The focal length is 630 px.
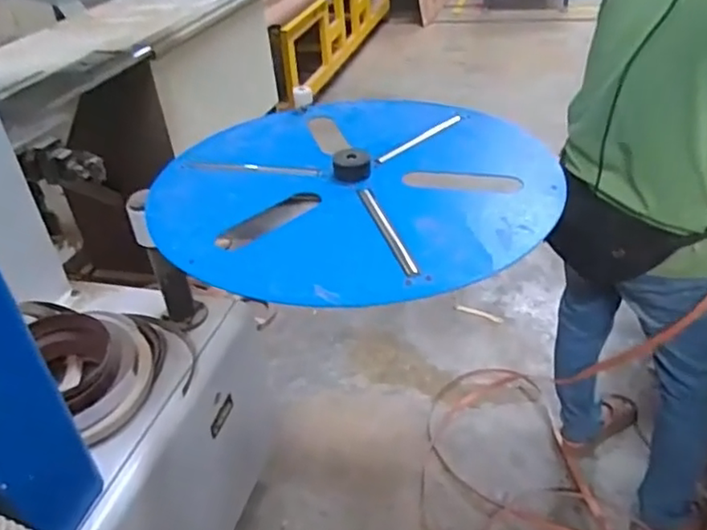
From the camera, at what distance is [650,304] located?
1278mm

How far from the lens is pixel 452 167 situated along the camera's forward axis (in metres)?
1.149

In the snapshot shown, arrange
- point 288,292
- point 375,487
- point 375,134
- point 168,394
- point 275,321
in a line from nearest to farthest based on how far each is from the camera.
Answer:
point 288,292
point 168,394
point 375,134
point 375,487
point 275,321

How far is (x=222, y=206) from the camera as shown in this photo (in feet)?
3.507

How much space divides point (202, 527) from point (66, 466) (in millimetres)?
437

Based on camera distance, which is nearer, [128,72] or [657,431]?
[657,431]

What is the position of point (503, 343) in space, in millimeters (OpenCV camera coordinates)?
(517, 270, 2159)

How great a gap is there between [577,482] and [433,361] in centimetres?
68.5

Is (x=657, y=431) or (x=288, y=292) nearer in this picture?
(x=288, y=292)

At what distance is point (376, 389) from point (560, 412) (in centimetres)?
56.2

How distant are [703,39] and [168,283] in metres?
1.065

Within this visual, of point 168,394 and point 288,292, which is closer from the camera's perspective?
point 288,292

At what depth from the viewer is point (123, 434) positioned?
43.65 inches

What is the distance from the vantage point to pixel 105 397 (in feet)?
3.622

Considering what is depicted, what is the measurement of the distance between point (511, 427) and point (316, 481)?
0.589m

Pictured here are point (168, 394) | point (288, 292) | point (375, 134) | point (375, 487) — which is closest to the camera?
point (288, 292)

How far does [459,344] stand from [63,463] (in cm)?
147.6

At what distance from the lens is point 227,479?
1.364 metres

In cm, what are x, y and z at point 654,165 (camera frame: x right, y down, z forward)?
(50.6, -16.8, 105.2)

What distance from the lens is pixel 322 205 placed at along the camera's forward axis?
1075 millimetres

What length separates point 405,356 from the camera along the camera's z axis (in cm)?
208.8

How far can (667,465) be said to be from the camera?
4.604 ft

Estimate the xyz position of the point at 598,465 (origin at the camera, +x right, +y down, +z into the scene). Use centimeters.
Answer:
(66.0, 54.1, 168.7)
